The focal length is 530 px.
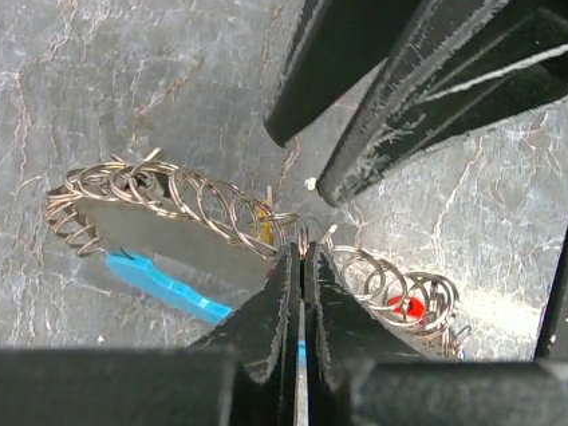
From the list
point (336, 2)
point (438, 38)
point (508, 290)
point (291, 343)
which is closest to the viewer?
point (291, 343)

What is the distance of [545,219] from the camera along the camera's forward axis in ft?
0.986

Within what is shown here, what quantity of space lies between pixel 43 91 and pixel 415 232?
222 millimetres

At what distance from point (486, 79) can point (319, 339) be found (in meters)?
0.096

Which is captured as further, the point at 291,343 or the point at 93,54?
the point at 93,54

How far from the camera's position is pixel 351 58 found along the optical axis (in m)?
0.157

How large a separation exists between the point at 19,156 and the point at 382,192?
199 millimetres

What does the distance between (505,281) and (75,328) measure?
0.231 m

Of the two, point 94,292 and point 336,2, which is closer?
point 336,2

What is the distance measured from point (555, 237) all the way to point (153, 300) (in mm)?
228

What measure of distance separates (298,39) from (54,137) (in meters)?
0.195

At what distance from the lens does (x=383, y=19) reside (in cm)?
15.2

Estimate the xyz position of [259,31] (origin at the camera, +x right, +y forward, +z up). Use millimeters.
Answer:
(-15, 313, 109)

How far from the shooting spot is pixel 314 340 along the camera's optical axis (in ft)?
0.283

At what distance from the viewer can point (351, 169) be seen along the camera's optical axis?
140mm

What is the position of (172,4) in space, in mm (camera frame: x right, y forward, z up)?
(-67, 313, 125)

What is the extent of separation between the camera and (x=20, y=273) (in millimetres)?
275

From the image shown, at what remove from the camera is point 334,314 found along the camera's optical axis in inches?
3.82

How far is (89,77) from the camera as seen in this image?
0.299 m

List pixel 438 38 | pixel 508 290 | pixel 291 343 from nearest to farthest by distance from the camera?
pixel 291 343 → pixel 438 38 → pixel 508 290

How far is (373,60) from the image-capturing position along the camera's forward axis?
16.5cm

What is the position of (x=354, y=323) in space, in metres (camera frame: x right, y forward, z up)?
(0.012, 0.093, -0.019)

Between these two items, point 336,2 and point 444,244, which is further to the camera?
point 444,244
